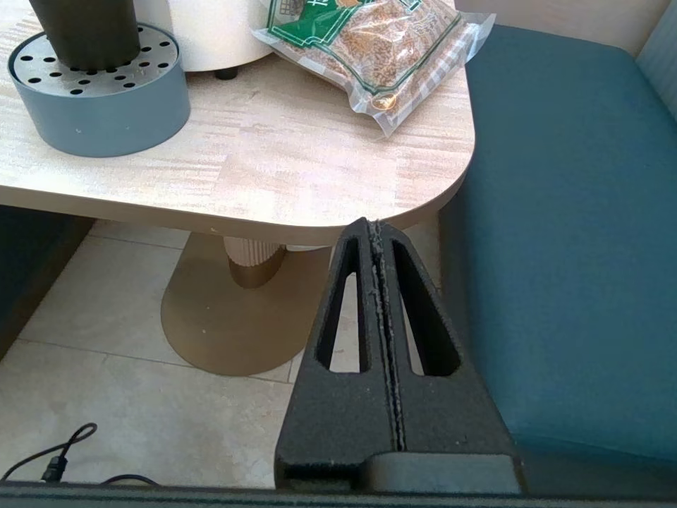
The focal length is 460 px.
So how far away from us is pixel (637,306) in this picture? 25.2 inches
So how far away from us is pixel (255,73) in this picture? 16.7 inches
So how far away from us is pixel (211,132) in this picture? 14.2 inches
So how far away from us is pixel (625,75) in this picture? 43.1 inches
